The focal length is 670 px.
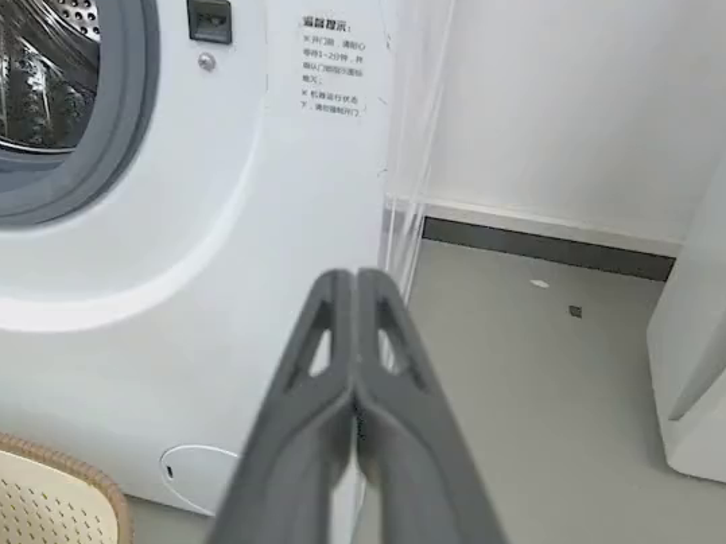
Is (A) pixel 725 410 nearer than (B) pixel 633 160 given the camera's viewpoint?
Yes

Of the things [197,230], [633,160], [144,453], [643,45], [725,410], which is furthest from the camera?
[633,160]

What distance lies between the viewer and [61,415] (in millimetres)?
548

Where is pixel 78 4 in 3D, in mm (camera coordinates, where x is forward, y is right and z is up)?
(659, -291, 274)

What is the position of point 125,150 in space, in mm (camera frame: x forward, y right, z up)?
(389, -142, 73)

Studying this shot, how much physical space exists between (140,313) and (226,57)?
192mm

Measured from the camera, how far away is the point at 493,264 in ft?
3.188

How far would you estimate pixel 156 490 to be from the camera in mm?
593

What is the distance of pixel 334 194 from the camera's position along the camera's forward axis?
0.352 m

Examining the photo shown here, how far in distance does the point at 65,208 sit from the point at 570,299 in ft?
2.248

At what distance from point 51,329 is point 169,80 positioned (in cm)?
22.7

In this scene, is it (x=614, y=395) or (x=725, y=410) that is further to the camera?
(x=614, y=395)

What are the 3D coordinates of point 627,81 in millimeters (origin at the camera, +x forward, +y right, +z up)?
(787, 313, 227)

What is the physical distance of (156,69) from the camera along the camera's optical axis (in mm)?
358

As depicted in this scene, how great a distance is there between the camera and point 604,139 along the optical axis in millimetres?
840

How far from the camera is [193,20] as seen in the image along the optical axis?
329 mm

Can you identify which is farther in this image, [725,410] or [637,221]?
[637,221]

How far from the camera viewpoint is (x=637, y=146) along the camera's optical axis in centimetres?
83.1

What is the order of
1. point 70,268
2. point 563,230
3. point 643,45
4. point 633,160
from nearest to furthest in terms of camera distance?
point 70,268 → point 643,45 → point 633,160 → point 563,230

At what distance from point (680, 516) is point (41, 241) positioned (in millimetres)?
634

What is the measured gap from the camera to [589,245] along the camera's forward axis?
934 millimetres

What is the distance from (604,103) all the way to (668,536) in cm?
48.9

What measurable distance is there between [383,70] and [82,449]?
447 millimetres
